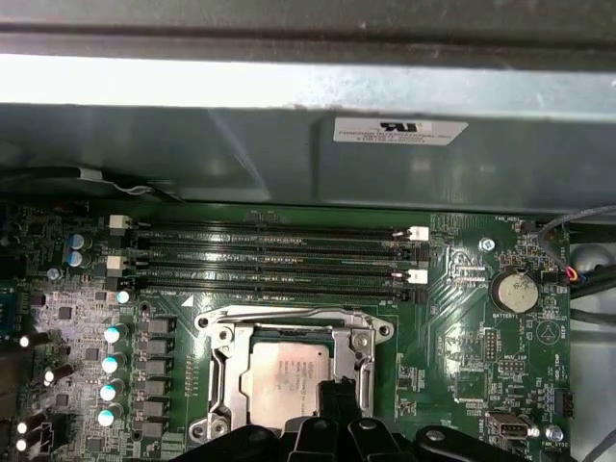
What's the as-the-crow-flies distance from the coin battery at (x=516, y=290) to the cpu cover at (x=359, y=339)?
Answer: Estimated: 8.3 cm.
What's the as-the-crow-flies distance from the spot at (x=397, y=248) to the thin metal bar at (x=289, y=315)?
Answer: Estimated: 6.5 cm.
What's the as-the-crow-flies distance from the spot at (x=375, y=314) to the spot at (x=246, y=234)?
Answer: Estimated: 7.9 cm.
